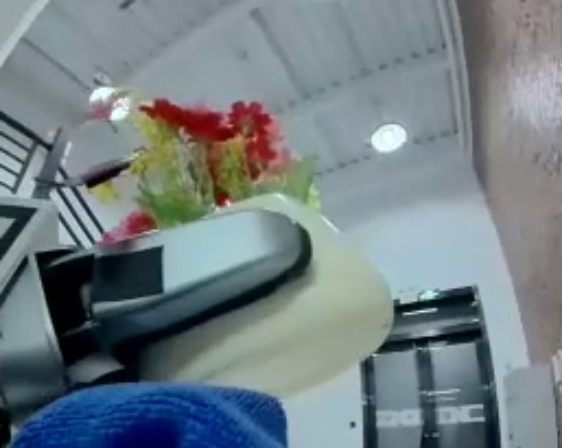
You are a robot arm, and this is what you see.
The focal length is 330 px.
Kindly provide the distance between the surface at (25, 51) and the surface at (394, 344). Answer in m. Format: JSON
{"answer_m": 7.24}
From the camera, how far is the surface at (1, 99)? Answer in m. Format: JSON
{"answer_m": 3.89}
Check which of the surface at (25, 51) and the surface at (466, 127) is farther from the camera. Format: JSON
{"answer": "surface at (466, 127)"}
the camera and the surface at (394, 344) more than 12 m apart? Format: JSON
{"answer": false}
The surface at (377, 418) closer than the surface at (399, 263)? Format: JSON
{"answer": true}
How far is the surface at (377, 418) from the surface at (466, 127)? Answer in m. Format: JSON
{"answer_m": 4.76}
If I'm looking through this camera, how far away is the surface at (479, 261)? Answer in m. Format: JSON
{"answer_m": 4.97}
